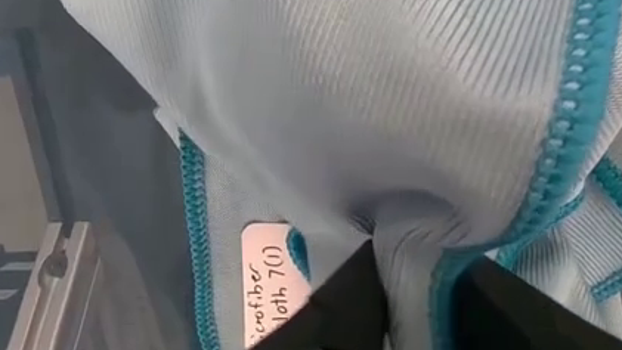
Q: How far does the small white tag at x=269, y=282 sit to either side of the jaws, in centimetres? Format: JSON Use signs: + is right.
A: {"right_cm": -4.2}
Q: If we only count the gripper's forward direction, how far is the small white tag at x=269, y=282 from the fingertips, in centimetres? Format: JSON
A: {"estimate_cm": 2.9}
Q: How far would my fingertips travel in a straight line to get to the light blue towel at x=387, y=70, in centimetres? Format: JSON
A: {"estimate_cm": 4.4}
